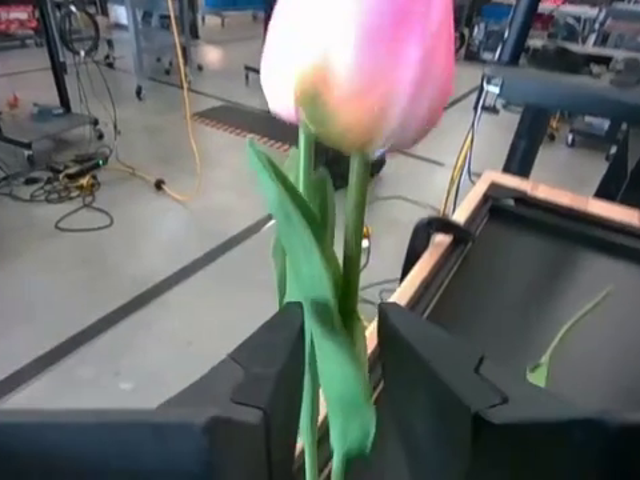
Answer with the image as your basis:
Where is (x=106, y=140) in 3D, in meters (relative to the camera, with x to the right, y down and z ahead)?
(-1.486, -0.688, 2.931)

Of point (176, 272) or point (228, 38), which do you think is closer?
point (176, 272)

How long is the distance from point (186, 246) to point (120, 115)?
195.3 centimetres

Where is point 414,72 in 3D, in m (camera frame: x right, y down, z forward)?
(0.020, -0.036, 0.095)

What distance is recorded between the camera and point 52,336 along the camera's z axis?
147.3 cm

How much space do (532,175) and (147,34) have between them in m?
3.62

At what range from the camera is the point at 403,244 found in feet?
6.94

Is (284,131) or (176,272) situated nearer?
(176,272)

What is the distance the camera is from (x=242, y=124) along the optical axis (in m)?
3.35

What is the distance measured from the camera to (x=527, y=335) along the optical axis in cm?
47.2

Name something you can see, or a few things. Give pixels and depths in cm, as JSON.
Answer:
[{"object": "heads", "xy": [360, 67], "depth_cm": 9.5}]

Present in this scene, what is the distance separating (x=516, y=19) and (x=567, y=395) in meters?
0.84

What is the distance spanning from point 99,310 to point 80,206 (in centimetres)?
86.0

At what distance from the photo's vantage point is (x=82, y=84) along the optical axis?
350.7 centimetres

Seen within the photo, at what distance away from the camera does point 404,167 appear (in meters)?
2.88

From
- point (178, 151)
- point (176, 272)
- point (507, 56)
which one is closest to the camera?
point (507, 56)

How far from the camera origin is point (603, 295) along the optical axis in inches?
21.05

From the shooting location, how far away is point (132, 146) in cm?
289.6
